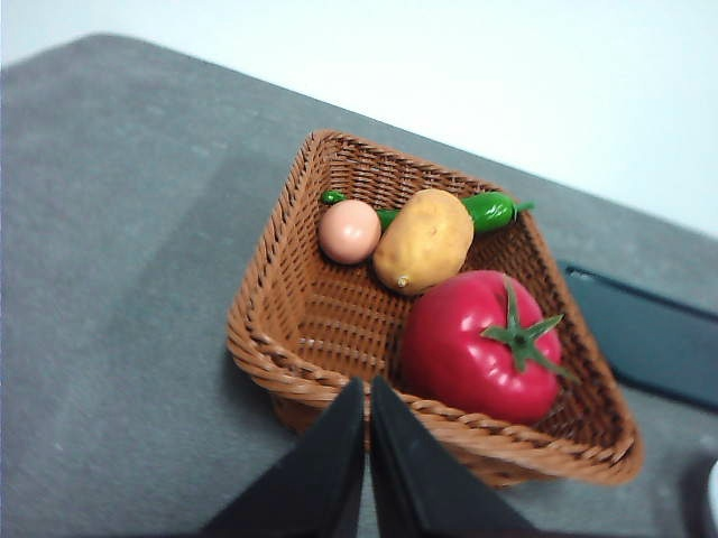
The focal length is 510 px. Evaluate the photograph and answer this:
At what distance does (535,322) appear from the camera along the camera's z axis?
0.843 ft

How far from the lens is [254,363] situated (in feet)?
0.65

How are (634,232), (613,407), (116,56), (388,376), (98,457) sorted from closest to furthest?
1. (98,457)
2. (613,407)
3. (388,376)
4. (116,56)
5. (634,232)

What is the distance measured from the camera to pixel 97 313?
269mm

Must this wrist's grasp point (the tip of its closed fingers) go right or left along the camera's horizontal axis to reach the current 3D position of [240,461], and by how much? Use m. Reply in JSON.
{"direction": "left", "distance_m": 0.058}

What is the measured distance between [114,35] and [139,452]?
23.33 inches

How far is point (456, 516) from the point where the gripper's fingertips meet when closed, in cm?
5.5

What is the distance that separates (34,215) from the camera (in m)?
0.31

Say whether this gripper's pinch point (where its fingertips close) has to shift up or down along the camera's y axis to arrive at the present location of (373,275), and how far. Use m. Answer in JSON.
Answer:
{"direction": "up", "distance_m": 0.026}

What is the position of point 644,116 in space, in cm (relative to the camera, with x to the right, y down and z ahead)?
(39.1, -21.7, 72.4)

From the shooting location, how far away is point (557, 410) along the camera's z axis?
278mm

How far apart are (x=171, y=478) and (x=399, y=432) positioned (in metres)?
0.16

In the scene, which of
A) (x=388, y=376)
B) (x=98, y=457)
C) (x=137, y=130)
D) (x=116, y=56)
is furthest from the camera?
(x=116, y=56)

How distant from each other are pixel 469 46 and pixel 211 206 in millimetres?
450

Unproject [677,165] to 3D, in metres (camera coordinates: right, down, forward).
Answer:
(0.463, -0.156, 0.767)

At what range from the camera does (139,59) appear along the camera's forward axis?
59.0 centimetres

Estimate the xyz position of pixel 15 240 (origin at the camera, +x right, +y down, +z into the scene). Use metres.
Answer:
(-0.200, -0.017, 0.291)

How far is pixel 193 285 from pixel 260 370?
5.32 inches

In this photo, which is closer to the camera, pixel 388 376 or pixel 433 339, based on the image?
pixel 433 339

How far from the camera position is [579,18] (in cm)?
65.3

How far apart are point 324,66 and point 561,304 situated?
0.50 metres

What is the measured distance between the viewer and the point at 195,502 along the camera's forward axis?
0.684 feet

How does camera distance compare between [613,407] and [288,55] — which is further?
[288,55]

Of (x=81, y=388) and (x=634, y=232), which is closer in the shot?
(x=81, y=388)

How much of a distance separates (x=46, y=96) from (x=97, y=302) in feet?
0.88

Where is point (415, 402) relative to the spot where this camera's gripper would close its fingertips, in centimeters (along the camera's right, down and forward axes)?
(1.8, 2.4, 8.1)

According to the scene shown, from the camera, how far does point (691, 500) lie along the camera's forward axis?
12.28 inches
